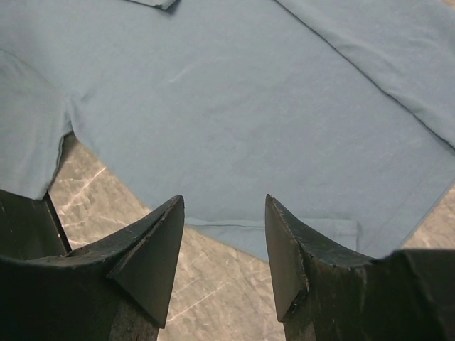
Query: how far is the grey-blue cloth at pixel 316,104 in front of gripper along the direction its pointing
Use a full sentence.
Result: Along the tool axis, the grey-blue cloth at pixel 316,104 sits beyond the tool tip by 18.3 centimeters.
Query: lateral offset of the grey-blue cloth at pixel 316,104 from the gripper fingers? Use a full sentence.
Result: The side-to-side move that centers the gripper on the grey-blue cloth at pixel 316,104 is 10.0 centimeters to the right.
